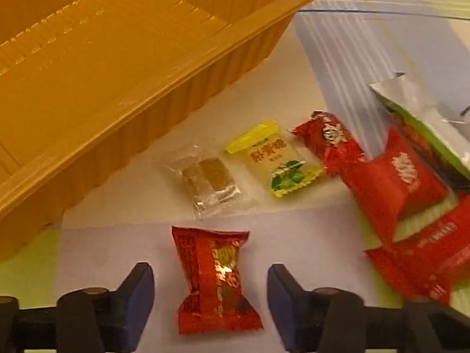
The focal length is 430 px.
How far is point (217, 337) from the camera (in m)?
0.165
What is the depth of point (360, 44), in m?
0.285
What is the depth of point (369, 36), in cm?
29.1
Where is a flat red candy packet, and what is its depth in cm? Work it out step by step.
Position in the image: (214, 279)
Endpoints: (214, 231), (220, 333)
Size in the image = √((220 - 214)² + (333 - 231)²) = 102 px
Real size ≈ 4.2 cm
Depth = focal length · real size / size in the image = 430 · 4.2 / 102 = 17.7 cm
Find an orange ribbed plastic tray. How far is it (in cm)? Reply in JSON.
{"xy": [86, 82], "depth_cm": 25.4}
